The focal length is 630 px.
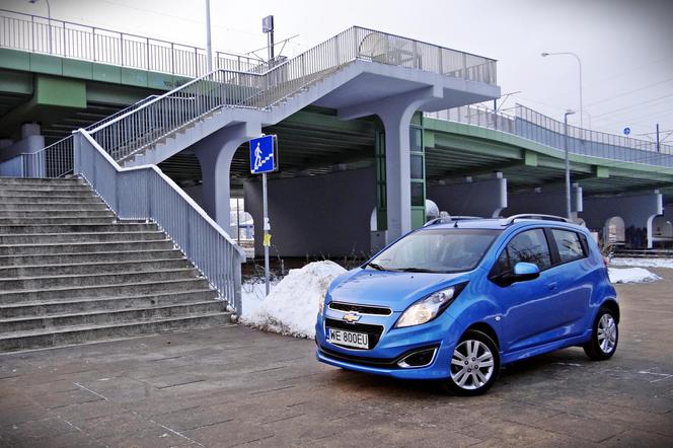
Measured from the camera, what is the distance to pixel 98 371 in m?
7.07

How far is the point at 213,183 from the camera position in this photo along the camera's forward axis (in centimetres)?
2145

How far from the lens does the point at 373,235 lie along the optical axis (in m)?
27.1

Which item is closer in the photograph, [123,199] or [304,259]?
[123,199]

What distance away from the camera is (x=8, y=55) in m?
19.4

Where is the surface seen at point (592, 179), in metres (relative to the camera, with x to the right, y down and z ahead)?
(20.68, -3.56, 51.31)

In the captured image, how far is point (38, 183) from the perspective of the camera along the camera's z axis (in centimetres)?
1460

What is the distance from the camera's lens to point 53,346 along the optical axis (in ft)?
28.1

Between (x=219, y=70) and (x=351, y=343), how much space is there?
15233 mm

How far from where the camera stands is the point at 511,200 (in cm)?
6194

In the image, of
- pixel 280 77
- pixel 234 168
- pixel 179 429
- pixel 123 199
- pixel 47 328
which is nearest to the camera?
pixel 179 429

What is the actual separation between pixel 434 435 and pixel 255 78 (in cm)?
1771

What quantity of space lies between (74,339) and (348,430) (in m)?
5.42

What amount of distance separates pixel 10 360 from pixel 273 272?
13.2m

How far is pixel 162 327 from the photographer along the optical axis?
9.70 metres

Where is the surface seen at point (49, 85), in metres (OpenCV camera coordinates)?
(-9.23, -4.45, 20.41)

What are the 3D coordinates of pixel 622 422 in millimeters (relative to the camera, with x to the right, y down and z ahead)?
(2249, 1557, 4988)

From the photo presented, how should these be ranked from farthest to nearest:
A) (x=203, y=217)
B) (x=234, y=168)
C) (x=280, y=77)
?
(x=234, y=168), (x=280, y=77), (x=203, y=217)

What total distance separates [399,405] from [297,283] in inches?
192

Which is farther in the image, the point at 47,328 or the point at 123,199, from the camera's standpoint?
the point at 123,199

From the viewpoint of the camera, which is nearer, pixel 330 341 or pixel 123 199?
pixel 330 341

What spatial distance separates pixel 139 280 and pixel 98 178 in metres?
4.69

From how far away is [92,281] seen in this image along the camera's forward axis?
10.5 meters
